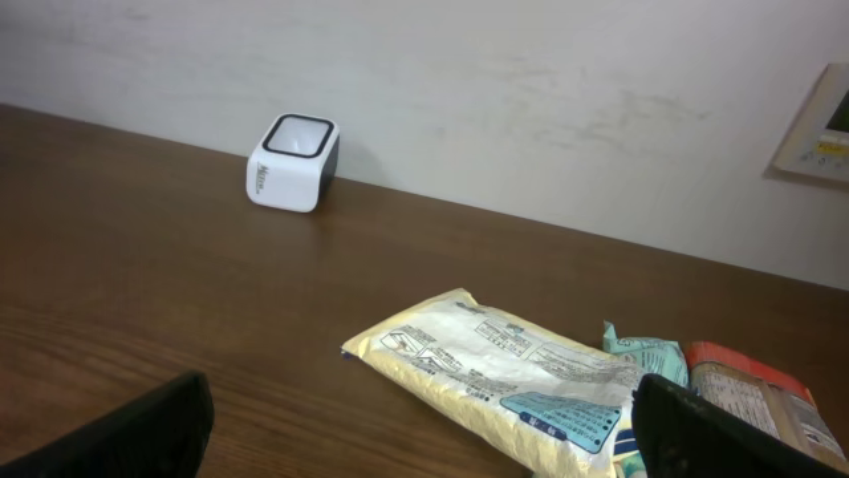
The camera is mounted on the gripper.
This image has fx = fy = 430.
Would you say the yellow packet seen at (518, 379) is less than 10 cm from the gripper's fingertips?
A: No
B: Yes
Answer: A: No
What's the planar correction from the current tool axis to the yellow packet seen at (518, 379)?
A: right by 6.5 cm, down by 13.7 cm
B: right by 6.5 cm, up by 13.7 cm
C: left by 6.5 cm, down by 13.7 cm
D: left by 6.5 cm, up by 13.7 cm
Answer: A: right by 6.5 cm, down by 13.7 cm
